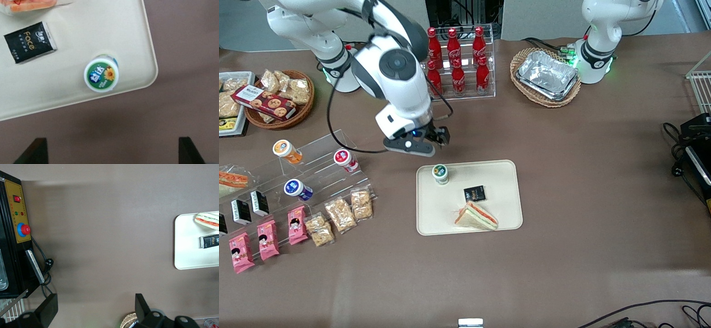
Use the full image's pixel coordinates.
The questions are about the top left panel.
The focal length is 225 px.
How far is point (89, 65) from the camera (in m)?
0.337
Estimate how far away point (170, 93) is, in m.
0.442
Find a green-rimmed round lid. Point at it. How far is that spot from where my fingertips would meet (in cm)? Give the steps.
Where the fingertips would meet: pixel (115, 139), depth ≈ 15.5 cm
Green-rimmed round lid: pixel (101, 73), depth ≈ 33.9 cm
Forward = object depth − fingertip depth = 33.9 − 15.5 = 18.4 cm
Right of the fingertips ≈ -3.2 cm
Down from the fingertips ≈ -3.7 cm
Straight-line distance = √(forward² + right² + down²) = √(18.4² + (-3.2)² + (-3.7)²) = 19.0 cm
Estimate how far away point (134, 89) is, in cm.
43.1
